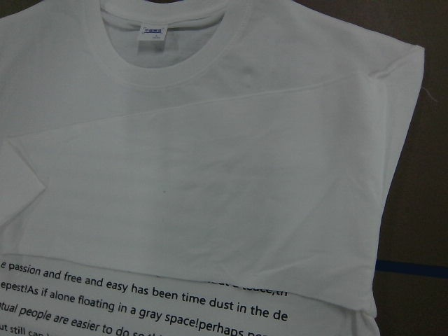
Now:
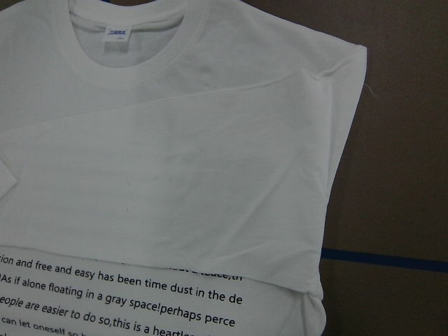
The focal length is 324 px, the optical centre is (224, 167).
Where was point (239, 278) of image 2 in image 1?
[284, 293]
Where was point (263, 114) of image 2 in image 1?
[310, 118]
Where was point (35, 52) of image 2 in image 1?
[64, 51]
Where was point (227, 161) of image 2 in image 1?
[271, 168]
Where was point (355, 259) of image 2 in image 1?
[412, 275]
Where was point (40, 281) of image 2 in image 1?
[69, 293]
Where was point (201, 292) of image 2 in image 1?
[243, 307]
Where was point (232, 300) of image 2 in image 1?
[277, 317]
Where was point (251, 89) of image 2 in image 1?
[297, 92]
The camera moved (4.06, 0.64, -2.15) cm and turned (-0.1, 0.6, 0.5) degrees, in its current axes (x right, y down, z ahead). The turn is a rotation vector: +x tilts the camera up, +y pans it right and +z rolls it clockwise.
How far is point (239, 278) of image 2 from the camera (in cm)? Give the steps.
Match in image 1: (284, 293)
Lens distortion: small
Corrected for the turn = (284, 293) rotated by (0.1, -0.6, -0.5) degrees = (282, 292)
Parallax in x = 282 - 239 = 43 px
Pixels from centre = 282 - 224 = 58 px
Depth = (focal length × move right - pixels from centre × move ahead) / parallax = (324 × 4.06 - 58 × (-2.15)) / 43 = (1315.44 - (-124.7)) / 43 = 1440.14 / 43 = 33.5 cm
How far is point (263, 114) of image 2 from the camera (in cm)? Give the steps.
Match in image 1: (310, 118)
Lens distortion: small
Corrected for the turn = (310, 118) rotated by (0.1, -0.6, -0.5) degrees = (306, 117)
Parallax in x = 306 - 263 = 43 px
Pixels from centre = 306 - 224 = 82 px
Depth = (focal length × move right - pixels from centre × move ahead) / parallax = (324 × 4.06 - 82 × (-2.15)) / 43 = (1315.44 - (-176.3)) / 43 = 1491.74 / 43 = 34.7 cm
